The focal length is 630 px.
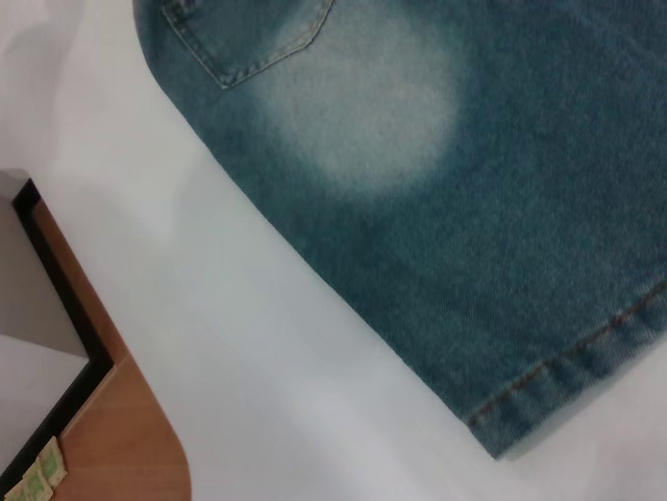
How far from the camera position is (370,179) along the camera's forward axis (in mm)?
315

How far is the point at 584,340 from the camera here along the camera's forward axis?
0.754 ft

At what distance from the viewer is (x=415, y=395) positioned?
258 mm

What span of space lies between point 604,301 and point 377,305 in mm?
95

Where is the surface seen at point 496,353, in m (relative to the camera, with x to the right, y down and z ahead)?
(0.060, 0.039, 0.244)

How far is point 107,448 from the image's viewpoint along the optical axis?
4.805ft

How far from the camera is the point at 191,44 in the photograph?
1.457 feet

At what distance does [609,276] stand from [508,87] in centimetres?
10.4

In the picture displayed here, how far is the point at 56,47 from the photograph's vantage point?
0.573 metres

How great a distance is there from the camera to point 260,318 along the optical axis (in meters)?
0.319

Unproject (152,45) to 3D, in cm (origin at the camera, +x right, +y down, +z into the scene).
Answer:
(-13.6, -15.0, 46.1)

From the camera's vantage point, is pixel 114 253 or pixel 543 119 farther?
pixel 114 253

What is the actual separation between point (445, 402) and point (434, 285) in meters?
0.051

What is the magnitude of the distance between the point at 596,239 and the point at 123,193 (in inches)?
12.14

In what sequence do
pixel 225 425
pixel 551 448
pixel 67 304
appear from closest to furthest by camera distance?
pixel 551 448 < pixel 225 425 < pixel 67 304

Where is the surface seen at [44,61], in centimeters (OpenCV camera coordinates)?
(-26.8, -17.3, 57.7)

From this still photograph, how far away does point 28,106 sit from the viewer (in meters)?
0.559

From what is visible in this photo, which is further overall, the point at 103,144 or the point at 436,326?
the point at 103,144

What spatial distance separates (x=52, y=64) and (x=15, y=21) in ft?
0.455

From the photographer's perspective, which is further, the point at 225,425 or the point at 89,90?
the point at 89,90

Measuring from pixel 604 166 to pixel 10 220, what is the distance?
2047 mm

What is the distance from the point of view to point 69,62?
548mm

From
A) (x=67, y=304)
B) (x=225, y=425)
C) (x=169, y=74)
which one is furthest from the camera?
(x=67, y=304)
